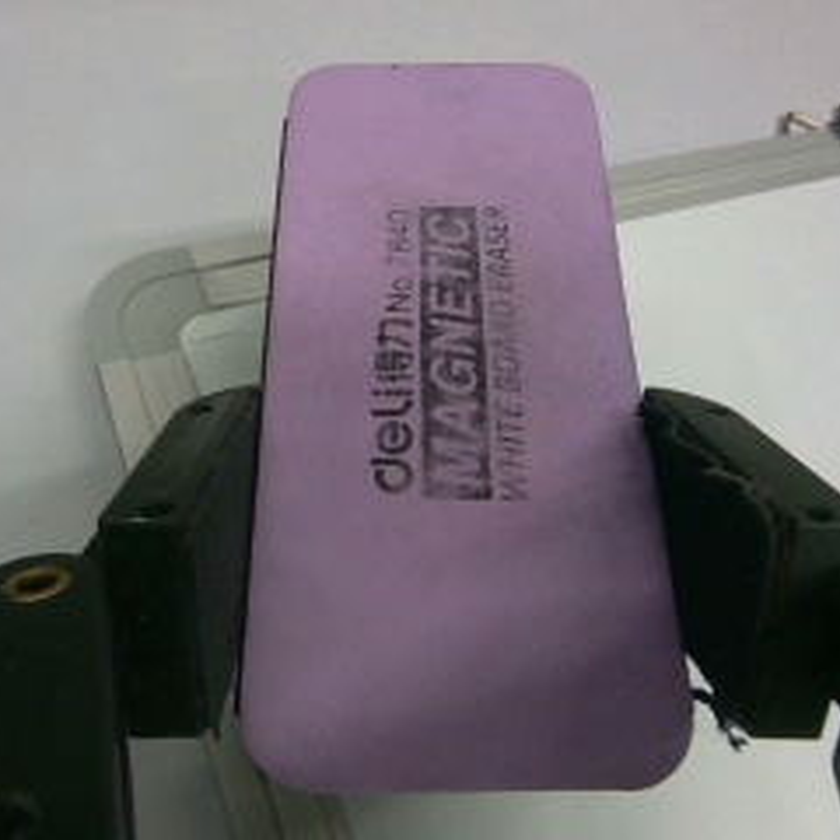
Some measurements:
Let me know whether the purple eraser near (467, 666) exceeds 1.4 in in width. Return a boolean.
True

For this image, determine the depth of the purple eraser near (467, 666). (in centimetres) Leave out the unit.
8.3

